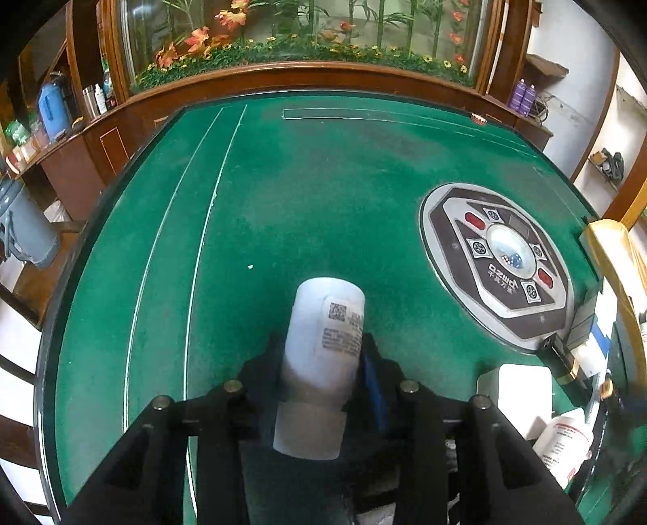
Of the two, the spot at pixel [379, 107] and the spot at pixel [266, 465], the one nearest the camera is the spot at pixel [266, 465].
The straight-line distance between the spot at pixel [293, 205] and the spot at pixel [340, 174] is 6.3 cm.
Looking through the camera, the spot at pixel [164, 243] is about 16.7 cm away.
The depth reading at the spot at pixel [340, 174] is 22.1 cm.
